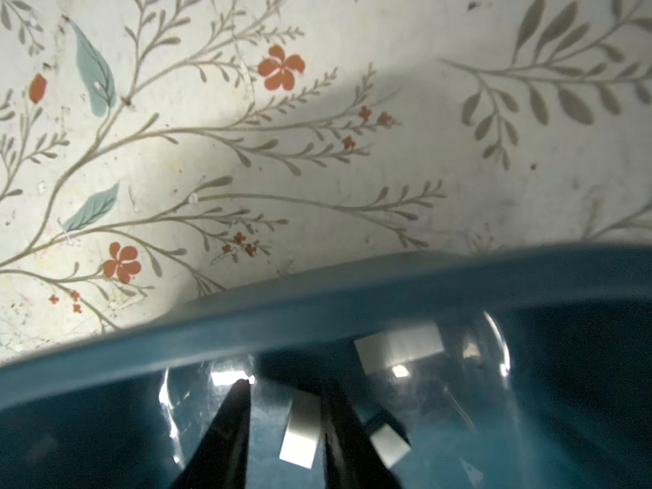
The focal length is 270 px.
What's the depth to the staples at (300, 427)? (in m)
about 0.101m
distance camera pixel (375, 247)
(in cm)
about 10.1cm
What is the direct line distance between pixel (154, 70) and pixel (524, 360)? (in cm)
about 15.6cm
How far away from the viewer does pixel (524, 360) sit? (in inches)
about 4.0in
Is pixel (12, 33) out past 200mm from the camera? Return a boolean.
false
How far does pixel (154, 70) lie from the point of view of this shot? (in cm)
about 8.9cm
